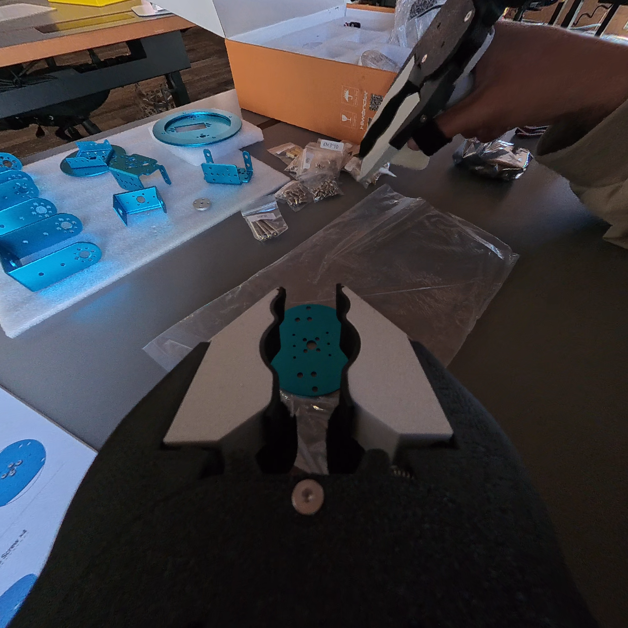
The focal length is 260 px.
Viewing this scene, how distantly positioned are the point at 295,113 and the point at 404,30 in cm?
21.9

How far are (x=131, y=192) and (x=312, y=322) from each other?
0.796ft

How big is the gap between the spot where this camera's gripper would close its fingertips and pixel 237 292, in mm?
106

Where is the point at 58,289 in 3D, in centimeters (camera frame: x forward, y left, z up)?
(23.6, 22.9, 2.2)

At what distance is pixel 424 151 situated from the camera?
0.870 ft

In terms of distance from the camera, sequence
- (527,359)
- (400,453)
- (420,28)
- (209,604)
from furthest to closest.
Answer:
(420,28)
(527,359)
(400,453)
(209,604)

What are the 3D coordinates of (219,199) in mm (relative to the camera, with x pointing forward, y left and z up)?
(308, 110, 134)

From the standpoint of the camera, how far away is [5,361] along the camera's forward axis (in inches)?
7.98

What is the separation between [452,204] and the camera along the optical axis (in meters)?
0.306

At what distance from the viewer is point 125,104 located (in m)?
2.207

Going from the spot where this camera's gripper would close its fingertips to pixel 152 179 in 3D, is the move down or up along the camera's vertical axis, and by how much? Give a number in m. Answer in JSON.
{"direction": "up", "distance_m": 0.156}

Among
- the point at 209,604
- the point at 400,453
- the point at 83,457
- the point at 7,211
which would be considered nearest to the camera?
the point at 209,604

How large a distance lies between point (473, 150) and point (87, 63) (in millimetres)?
1231

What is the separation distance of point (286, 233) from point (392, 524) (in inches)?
10.62

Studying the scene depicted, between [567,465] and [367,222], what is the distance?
251 millimetres

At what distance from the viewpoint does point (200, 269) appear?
254mm

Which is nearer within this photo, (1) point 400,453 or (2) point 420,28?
(1) point 400,453

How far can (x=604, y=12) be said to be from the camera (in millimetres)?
3099

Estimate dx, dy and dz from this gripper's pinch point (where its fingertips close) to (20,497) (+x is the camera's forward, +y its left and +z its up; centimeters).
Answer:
(0.3, 17.3, -12.2)

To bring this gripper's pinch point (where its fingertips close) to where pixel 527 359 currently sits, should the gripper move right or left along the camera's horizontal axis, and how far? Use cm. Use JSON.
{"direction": "right", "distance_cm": 16.3}

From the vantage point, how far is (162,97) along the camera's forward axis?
4.744 feet

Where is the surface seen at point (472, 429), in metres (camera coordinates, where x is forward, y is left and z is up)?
(0.066, -0.040, -0.029)

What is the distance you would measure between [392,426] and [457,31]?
0.285 meters

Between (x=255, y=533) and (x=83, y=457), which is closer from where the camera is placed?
(x=255, y=533)

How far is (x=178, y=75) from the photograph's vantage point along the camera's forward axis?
3.741 ft

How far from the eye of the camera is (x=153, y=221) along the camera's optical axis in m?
0.287

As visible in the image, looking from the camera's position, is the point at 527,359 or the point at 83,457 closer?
the point at 83,457
